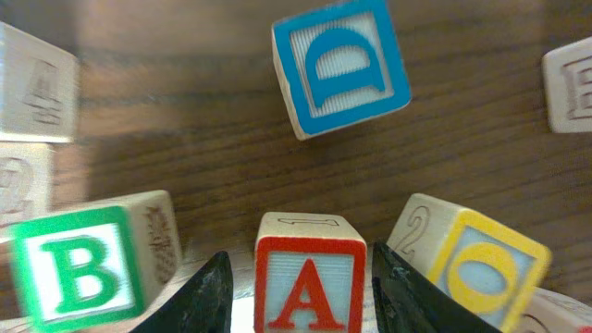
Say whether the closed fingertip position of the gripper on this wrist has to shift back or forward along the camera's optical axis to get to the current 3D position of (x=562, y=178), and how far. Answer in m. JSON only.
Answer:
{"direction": "forward", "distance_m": 0.019}

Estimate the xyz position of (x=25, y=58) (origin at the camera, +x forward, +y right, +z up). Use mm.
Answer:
(82, -73, 29)

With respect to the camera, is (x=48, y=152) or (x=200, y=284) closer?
(x=200, y=284)

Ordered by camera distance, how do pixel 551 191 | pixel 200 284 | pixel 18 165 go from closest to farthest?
pixel 200 284 → pixel 18 165 → pixel 551 191

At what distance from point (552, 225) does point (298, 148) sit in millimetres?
102

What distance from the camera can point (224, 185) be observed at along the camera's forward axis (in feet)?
0.35

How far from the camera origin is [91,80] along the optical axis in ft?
0.34

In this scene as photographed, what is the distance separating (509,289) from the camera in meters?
0.08

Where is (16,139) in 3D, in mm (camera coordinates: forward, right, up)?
(83, -77, 7)

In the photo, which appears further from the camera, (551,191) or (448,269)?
(551,191)

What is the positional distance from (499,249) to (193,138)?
0.10 m

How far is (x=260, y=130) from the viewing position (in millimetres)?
107

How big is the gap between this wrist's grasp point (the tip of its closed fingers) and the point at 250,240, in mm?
22

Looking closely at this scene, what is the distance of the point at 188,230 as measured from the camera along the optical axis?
0.11 m

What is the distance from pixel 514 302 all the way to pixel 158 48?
13.6 cm

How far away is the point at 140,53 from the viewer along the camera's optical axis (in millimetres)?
104

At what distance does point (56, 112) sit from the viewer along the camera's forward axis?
0.309 feet

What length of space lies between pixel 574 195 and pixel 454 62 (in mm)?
70

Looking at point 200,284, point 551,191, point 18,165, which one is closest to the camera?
point 200,284

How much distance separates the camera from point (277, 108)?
107 mm

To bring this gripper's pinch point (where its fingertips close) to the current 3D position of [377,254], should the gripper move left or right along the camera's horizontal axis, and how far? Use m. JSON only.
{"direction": "right", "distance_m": 0.025}

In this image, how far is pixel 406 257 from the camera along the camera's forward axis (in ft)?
0.30

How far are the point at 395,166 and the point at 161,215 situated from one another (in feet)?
0.27

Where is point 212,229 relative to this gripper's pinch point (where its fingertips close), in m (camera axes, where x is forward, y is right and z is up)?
(0.013, -0.029, 0.012)

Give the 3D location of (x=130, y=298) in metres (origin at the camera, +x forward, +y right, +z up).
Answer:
(0.077, -0.042, -0.035)

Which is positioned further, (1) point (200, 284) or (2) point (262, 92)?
(2) point (262, 92)
